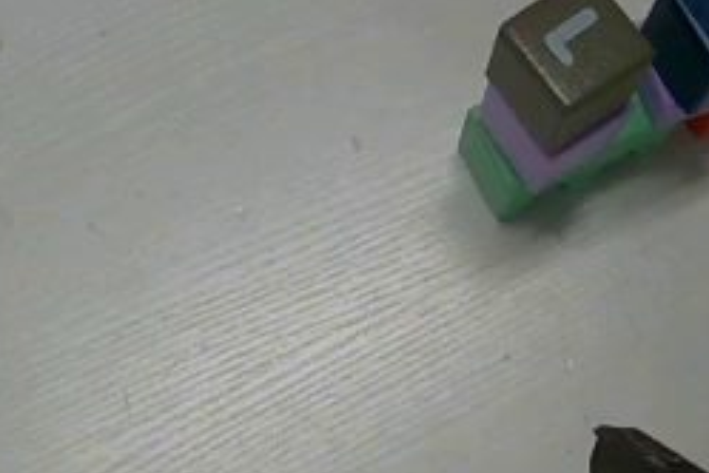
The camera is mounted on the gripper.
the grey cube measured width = 3 centimeters.
